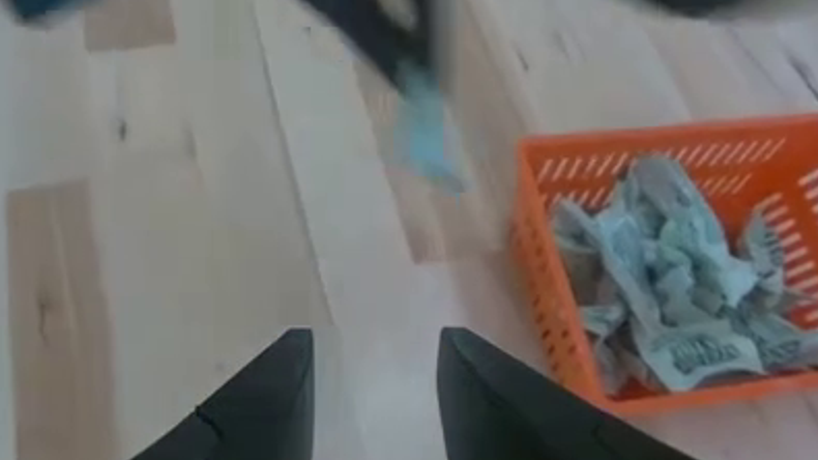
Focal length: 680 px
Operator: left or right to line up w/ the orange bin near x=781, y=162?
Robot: Right, judging by the image.
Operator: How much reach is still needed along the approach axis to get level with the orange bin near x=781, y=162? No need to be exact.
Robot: Roughly 21 centimetres ahead of the tips.
